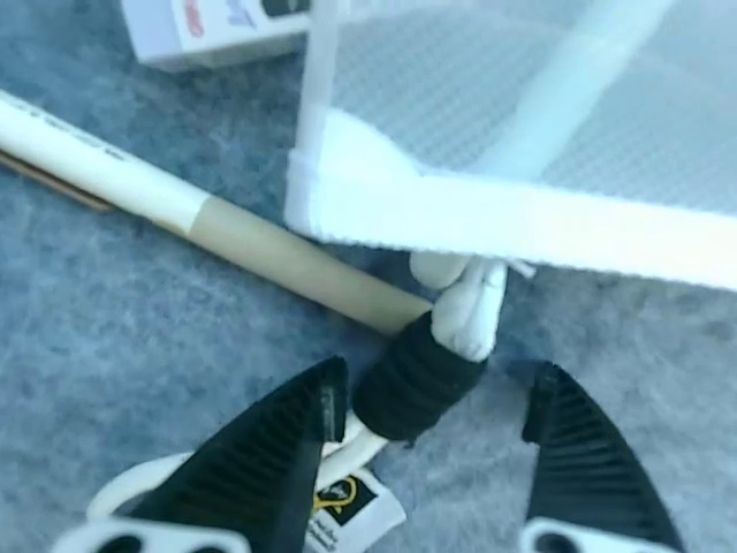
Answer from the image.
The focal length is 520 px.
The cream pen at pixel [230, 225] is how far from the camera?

Around 10.8 cm.

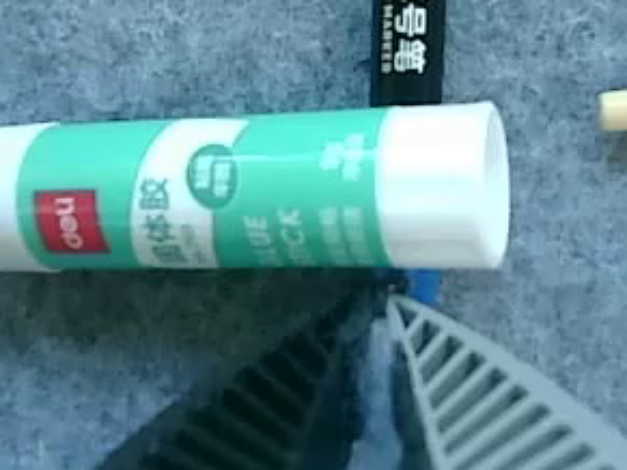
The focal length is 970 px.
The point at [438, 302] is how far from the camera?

Around 13.5 cm.

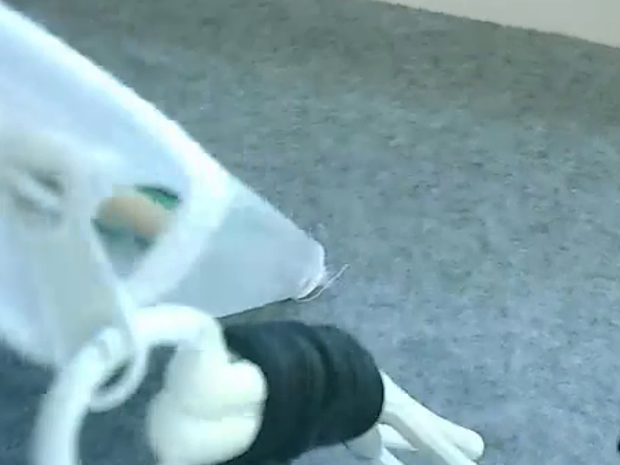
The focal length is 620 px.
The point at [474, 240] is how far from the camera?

Around 30.1 cm.

